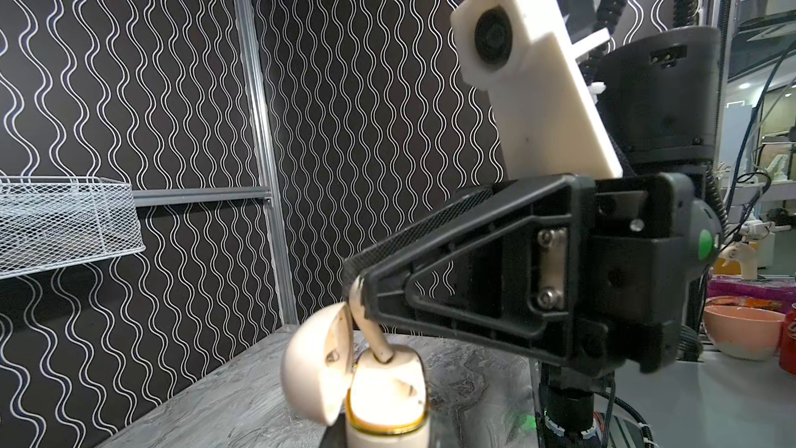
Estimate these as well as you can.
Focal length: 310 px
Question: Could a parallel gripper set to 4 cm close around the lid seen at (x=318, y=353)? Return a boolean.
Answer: True

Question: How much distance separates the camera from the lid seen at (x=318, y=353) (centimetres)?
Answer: 7.7 cm.

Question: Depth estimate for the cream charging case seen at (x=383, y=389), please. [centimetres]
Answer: 7.9 cm.

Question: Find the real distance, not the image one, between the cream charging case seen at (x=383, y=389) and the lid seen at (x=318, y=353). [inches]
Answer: 0.7 in.

